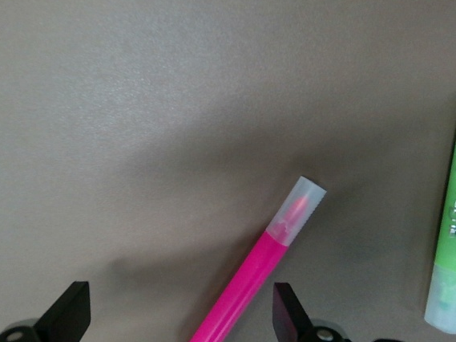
Before grasping the magenta-pink marker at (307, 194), what lateral and vertical alignment move is needed?
Right by 64 mm and up by 51 mm.
